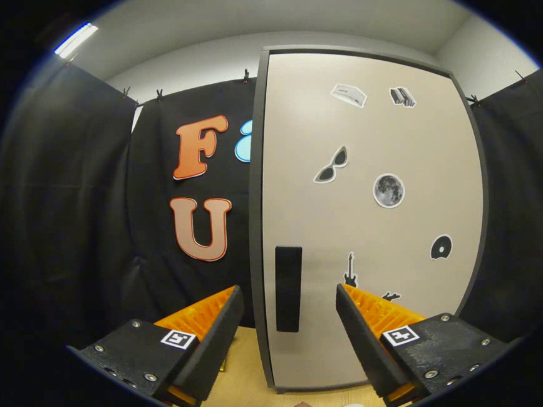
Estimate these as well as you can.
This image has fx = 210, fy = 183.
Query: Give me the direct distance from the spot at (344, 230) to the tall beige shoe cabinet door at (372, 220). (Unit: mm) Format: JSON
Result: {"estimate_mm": 39}
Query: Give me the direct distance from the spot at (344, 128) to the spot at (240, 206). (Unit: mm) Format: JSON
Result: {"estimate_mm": 599}
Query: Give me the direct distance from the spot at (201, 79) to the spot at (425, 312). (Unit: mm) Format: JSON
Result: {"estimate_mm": 1590}
